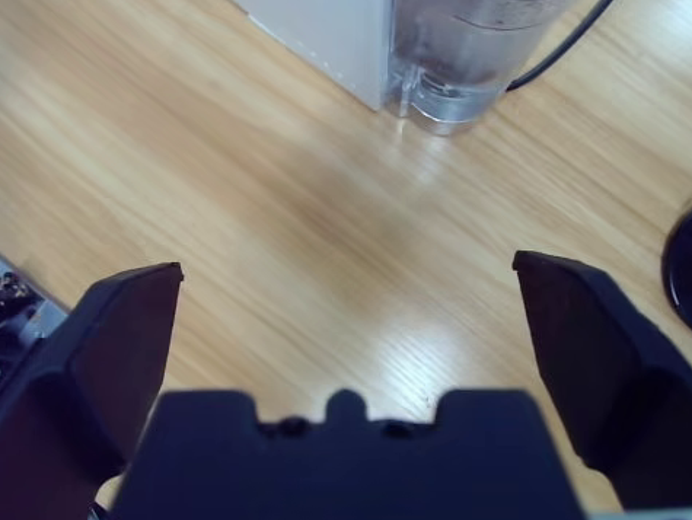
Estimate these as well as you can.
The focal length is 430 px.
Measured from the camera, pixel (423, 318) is 33 centimetres away.
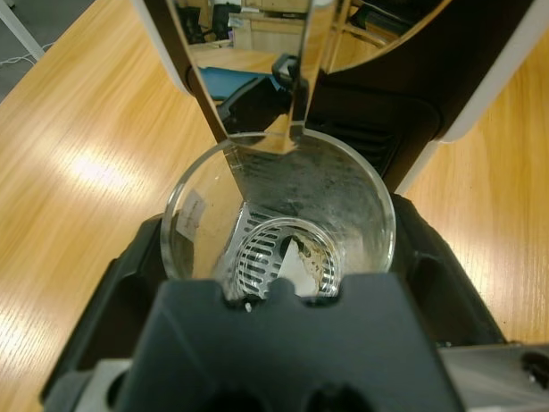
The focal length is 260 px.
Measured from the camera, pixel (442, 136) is 8 centimetres away.
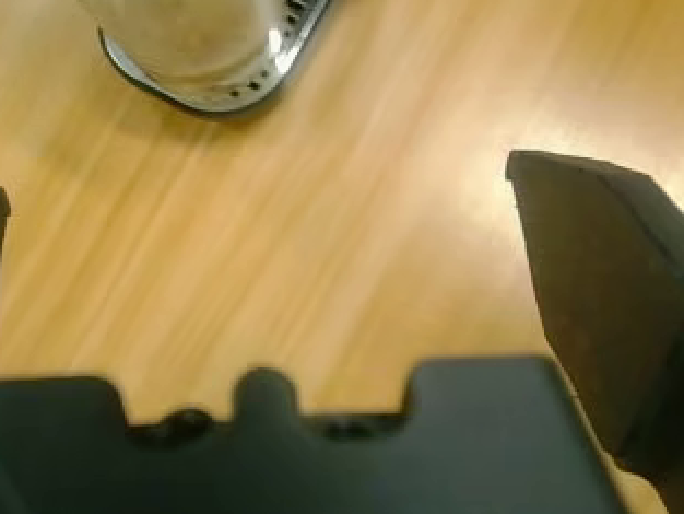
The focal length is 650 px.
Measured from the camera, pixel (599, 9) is 28 centimetres away.
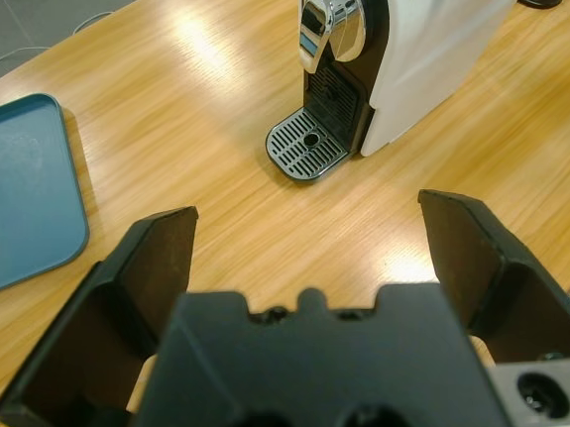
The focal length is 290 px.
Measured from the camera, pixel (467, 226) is 9 centimetres away.
